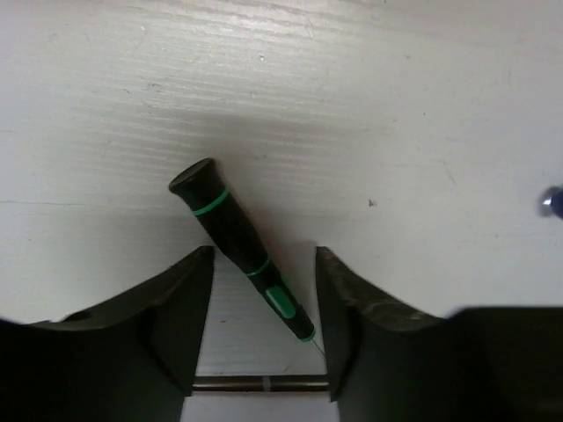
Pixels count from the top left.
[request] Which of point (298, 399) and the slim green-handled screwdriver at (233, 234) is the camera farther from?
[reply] point (298, 399)
